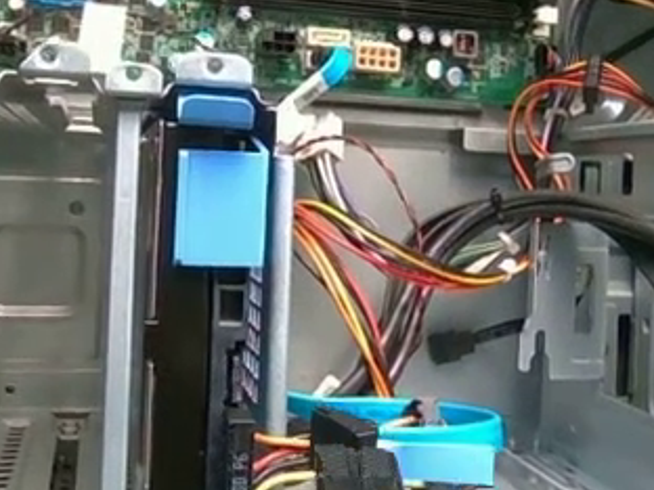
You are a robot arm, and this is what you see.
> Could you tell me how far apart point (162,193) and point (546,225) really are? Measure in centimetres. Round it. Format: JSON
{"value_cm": 18}
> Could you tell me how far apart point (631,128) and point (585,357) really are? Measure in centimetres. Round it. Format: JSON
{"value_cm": 9}
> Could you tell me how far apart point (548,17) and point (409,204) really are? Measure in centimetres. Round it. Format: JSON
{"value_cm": 10}
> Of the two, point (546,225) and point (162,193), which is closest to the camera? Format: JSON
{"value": "point (162,193)"}
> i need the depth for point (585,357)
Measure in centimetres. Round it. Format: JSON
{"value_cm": 33}
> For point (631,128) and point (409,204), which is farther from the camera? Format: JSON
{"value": "point (409,204)"}
